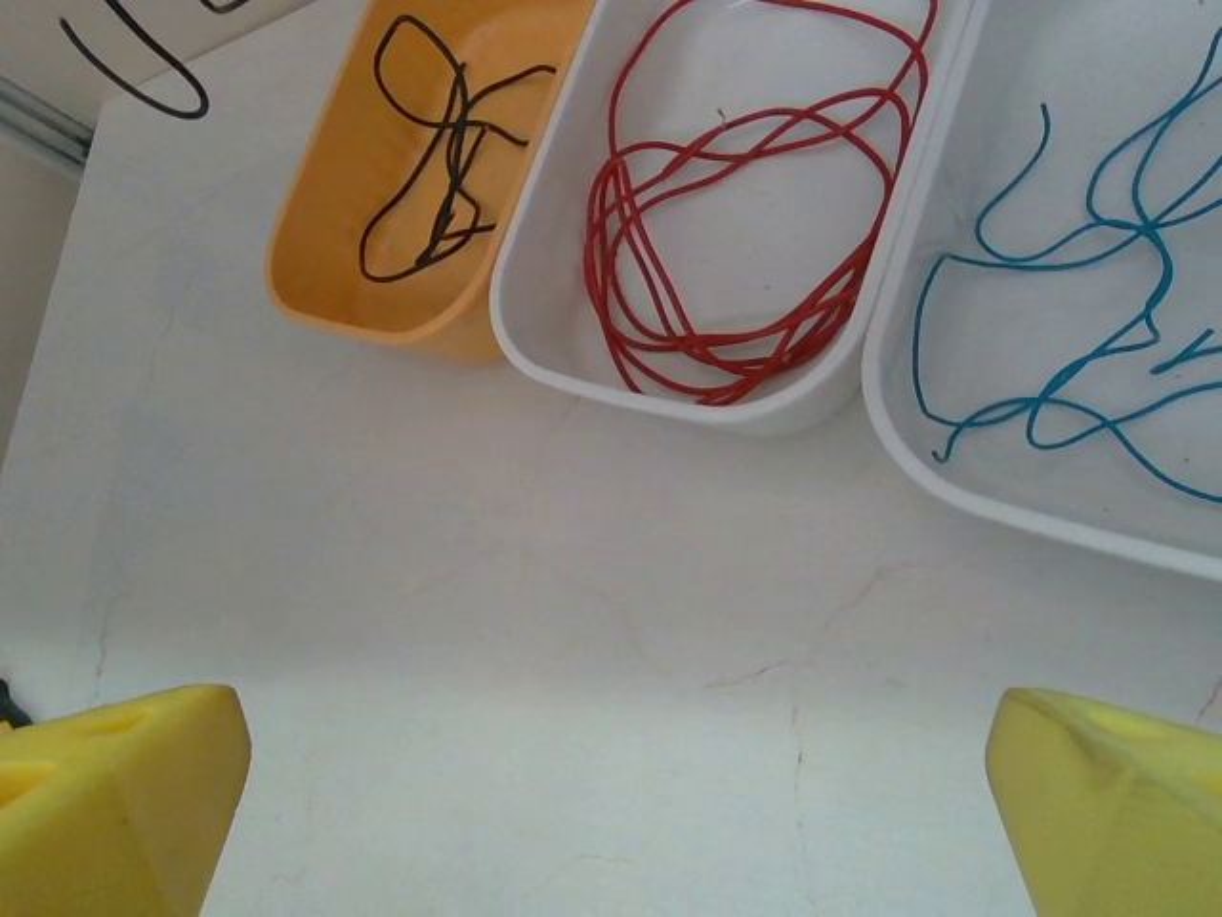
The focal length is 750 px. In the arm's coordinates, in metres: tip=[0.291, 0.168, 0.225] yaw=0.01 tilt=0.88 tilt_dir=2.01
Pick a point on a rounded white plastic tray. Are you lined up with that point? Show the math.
Rounded white plastic tray: at (1110, 62)
Spot straight below the gripper: (873, 708)
Gap right in the image ≈ 0.113 m
Gap up in the image ≈ 0.239 m
Image right, in the arm's axes = (cos(yaw), sin(yaw)) = (cos(0.01), sin(0.01)) = (1.000, 0.010)
Image up, in the arm's axes = (-sin(yaw), cos(yaw)) = (-0.010, 1.000)
Move = gap right × image right + gap up × image up = 0.113 × (1.000, 0.010) + 0.239 × (-0.010, 1.000) = (0.111, 0.240) m
Goal = tip + move = (0.291, 0.168) + (0.111, 0.240) = (0.402, 0.408) m
Length of the move = √(0.111² + 0.240²) = 0.264 m
Lined up (within 0.02 m)? 0.264 ≥ 0.02, so no
